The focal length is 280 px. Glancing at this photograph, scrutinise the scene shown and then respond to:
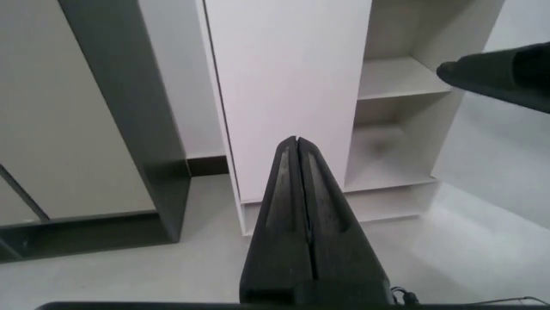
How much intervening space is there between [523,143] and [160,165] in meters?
0.654

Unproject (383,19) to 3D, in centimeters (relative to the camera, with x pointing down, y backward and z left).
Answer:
(-30.2, -59.9, -23.3)

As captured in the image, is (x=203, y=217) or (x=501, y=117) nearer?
(x=501, y=117)

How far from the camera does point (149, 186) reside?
1.742 ft

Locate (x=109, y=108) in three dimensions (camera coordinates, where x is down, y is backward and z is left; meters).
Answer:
(-0.077, -0.421, 0.252)

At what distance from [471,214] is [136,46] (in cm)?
82.4

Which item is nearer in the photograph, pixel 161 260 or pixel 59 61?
pixel 59 61

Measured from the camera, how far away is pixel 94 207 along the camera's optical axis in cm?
54.7

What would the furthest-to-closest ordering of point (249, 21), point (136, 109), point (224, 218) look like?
point (224, 218)
point (136, 109)
point (249, 21)

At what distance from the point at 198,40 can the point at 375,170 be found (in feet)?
1.583

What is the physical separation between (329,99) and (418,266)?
0.411 m

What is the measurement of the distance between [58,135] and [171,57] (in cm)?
28.4

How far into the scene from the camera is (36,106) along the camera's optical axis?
41.2cm

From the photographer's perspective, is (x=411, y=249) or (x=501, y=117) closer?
(x=501, y=117)

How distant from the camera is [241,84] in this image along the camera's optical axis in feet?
1.366

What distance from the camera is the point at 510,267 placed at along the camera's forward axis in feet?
1.898

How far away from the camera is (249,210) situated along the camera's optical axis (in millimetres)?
636

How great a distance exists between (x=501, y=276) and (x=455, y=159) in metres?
0.267

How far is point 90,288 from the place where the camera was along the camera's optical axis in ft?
1.911

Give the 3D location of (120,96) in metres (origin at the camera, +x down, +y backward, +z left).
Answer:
(-0.101, -0.448, 0.250)

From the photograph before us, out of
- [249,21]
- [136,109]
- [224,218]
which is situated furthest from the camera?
[224,218]

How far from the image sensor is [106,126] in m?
0.438

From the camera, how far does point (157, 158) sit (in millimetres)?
584
